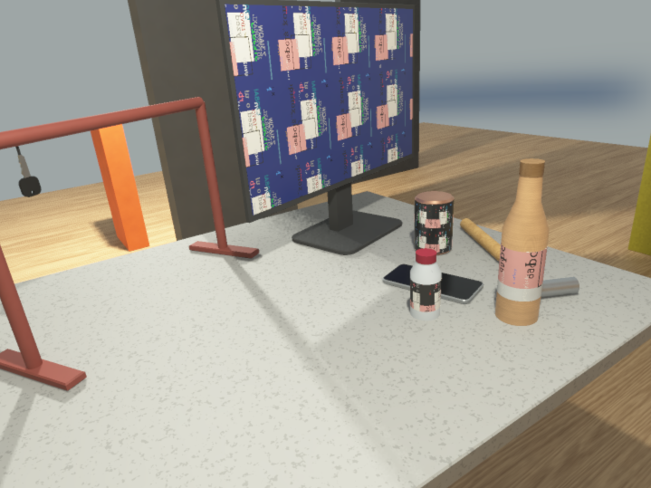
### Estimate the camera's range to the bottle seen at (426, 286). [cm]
Roughly 68.7 centimetres.

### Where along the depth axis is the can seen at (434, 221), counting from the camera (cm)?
Roughly 89.4 centimetres.

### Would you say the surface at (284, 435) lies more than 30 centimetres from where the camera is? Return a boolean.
True

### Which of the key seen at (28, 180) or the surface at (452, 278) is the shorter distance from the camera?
The key seen at (28, 180).

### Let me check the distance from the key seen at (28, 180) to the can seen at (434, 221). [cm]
Roughly 64.9 centimetres.

